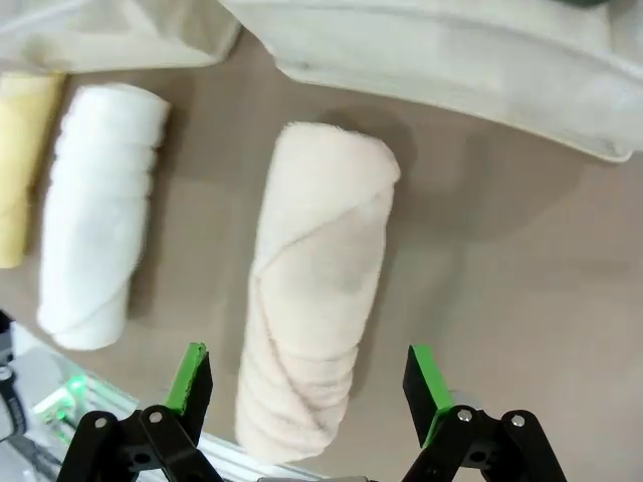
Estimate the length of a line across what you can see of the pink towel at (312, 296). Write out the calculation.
Physical size ≈ 7.6 cm
Edges: (249, 284), (371, 308)
Size in the image = √((371 − 249)² + (308 − 284)²) = 124 px
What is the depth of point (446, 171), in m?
0.231
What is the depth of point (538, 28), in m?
0.108
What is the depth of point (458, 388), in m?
0.252
